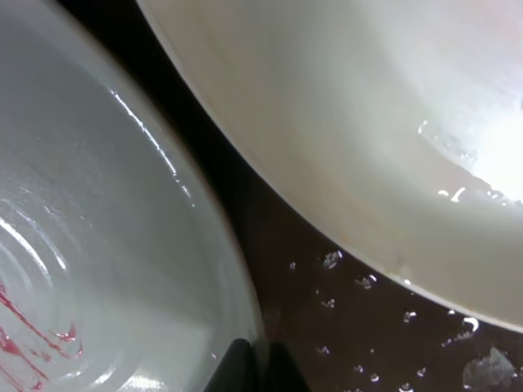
Operator: For the tool to point directly at the plate seen at [435, 119], does it move up or down in the camera picture?
Robot: up
Operator: For alignment with the plate seen at [435, 119], is a rightward move of the end effector required? True or false?
Robot: true
